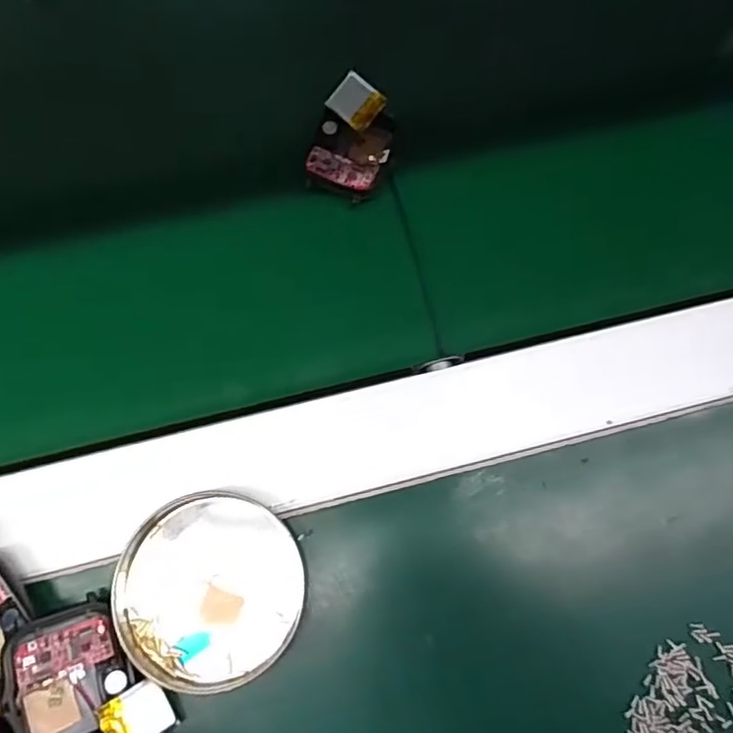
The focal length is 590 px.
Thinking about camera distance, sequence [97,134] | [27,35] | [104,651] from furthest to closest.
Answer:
[97,134] > [27,35] > [104,651]

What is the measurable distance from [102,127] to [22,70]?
0.072m

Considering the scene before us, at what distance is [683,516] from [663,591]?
0.030 meters

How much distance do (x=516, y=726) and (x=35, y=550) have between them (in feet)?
0.643

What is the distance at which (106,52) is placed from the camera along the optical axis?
20.92 inches

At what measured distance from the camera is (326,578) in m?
0.221

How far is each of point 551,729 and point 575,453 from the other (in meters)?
0.103

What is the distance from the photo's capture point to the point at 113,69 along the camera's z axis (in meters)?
0.540

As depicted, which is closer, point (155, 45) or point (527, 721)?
point (527, 721)

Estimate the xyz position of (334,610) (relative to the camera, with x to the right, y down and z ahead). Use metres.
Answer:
(-0.012, 0.090, 0.219)

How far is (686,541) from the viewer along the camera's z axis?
229 mm

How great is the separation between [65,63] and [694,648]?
610mm

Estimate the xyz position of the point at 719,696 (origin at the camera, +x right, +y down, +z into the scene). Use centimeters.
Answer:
(12.7, 11.9, 21.3)

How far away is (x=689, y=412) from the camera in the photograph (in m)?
0.240

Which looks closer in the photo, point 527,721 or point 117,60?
point 527,721

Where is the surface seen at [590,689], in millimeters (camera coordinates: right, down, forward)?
(81, 118, 216)

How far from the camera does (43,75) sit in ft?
1.677

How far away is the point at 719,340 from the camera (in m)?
0.263

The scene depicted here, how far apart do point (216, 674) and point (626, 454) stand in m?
0.176

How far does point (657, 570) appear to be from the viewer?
0.744 ft

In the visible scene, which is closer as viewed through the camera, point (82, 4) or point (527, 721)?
point (527, 721)

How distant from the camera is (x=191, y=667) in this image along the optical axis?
212 millimetres

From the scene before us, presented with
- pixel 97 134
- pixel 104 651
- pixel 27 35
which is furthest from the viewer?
pixel 97 134
